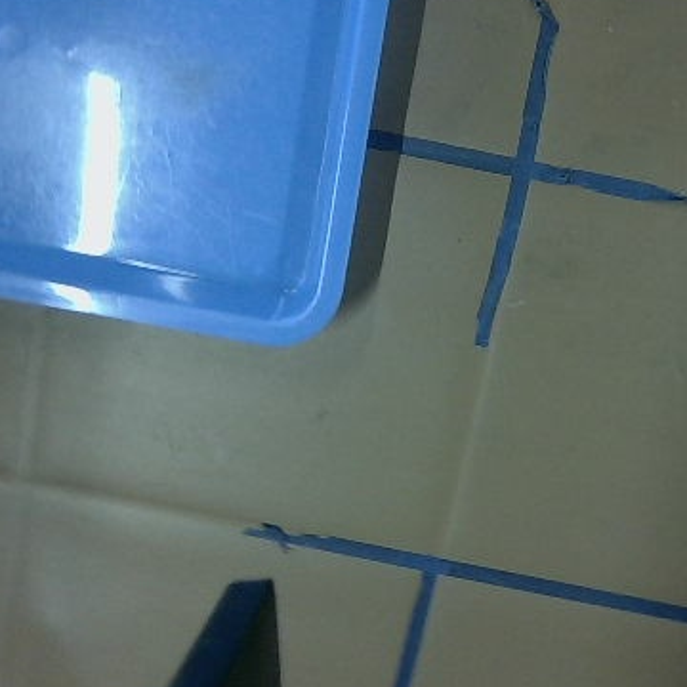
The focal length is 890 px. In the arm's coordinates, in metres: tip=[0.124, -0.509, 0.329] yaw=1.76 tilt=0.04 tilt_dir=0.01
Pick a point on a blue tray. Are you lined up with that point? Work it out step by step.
Blue tray: pixel (123, 14)
Going straight down, the gripper lands at: (508, 300)
Offset right in the image ~ -0.196 m
Offset up in the image ~ 0.157 m
Image right, in the arm's axes = (cos(yaw), sin(yaw)) = (cos(1.76), sin(1.76)) = (-0.188, 0.982)
Image up, in the arm's axes = (-sin(yaw), cos(yaw)) = (-0.982, -0.188)
Move = offset right * image right + offset up * image up = -0.196 * (-0.188, 0.982) + 0.157 * (-0.982, -0.188) = (-0.117, -0.222) m
New position = tip + move = (0.124, -0.509) + (-0.117, -0.222) = (0.007, -0.731) m
Length of the move = sqrt((-0.117)**2 + (-0.222)**2) = 0.251 m
Lined up (within 0.02 m)? 0.251 >= 0.02, so no
